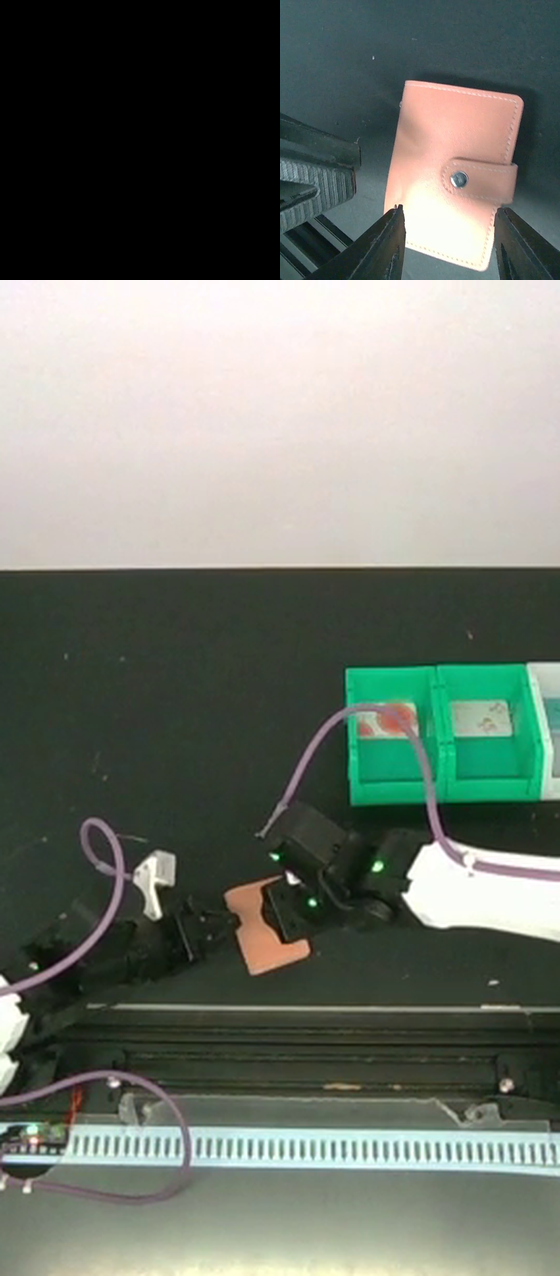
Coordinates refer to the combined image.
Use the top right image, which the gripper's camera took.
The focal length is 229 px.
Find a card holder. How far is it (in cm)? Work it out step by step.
Position in the image: (457, 146)
Opposite edges: (438, 257), (467, 88)
Apparent size = √((467 − 438)² + (257 − 88)²) = 171 px
Physical size ≈ 10.5 cm
Depth = focal length × physical size ÷ apparent size = 229 × 10.5 ÷ 171 = 14.1 cm
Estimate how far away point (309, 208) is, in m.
0.098
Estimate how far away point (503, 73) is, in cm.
14.6
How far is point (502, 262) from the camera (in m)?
0.087
